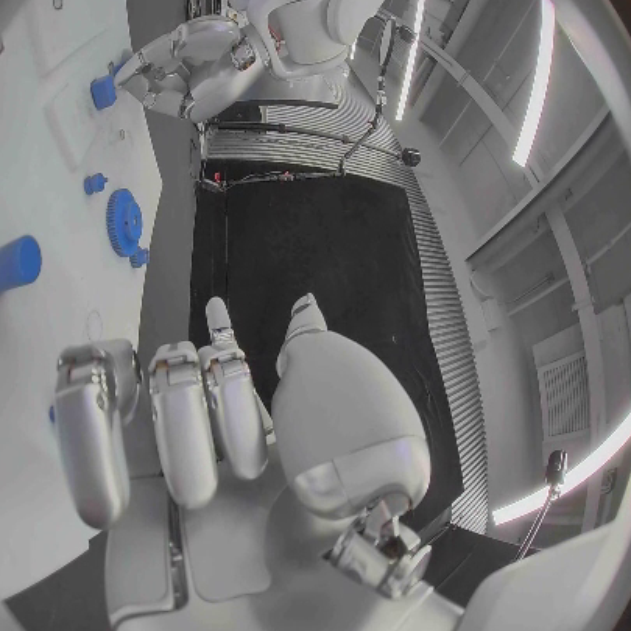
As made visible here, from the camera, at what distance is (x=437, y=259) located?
1.477m

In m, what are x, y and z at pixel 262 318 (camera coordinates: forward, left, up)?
(0.850, 0.218, -0.010)

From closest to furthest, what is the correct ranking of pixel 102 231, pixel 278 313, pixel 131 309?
1. pixel 102 231
2. pixel 131 309
3. pixel 278 313

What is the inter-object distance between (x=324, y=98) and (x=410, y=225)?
98.2 centimetres

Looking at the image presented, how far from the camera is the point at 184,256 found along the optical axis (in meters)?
0.457

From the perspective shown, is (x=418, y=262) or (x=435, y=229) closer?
(x=418, y=262)

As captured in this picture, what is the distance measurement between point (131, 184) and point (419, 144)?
2.890 m

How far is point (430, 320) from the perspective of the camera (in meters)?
1.286

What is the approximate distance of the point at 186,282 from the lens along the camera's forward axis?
0.467 meters

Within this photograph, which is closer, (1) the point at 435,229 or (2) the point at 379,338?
(2) the point at 379,338

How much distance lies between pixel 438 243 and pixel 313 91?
142.4 cm

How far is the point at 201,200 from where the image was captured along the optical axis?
0.822 meters

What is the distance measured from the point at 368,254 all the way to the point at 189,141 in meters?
0.936

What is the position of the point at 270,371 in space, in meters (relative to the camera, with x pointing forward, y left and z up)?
(0.823, 0.180, -0.182)

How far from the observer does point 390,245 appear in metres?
1.201

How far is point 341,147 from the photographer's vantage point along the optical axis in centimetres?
122.3

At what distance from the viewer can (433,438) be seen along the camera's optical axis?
1.052m

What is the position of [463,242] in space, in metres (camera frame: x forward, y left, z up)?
(1.727, -1.430, 0.553)

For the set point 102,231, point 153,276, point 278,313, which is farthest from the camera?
point 278,313

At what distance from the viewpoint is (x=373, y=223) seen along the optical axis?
3.834 ft

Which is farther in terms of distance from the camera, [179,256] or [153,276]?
[179,256]

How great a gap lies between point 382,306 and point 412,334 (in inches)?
9.69

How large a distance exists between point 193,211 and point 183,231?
0.169 meters
